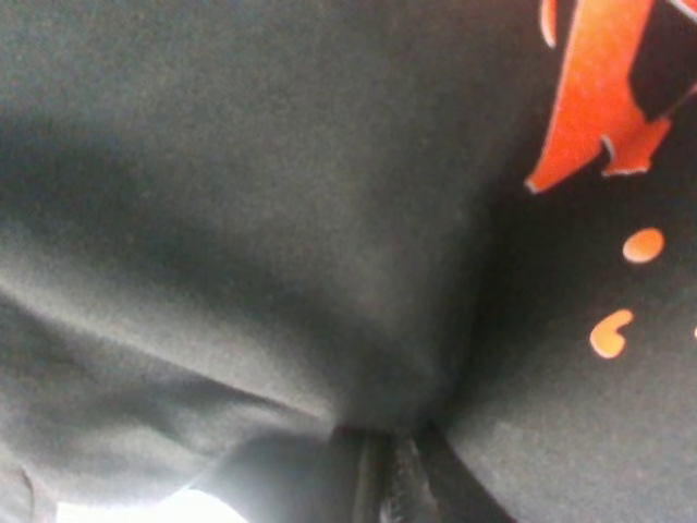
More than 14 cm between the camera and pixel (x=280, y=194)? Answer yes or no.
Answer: No
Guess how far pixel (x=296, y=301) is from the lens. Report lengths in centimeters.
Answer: 10.5 cm
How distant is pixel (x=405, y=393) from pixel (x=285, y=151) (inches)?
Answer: 1.7 in
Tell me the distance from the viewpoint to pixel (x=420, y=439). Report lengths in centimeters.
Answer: 10.3 cm
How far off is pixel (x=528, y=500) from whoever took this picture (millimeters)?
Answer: 115 mm
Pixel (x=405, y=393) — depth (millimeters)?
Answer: 108 mm
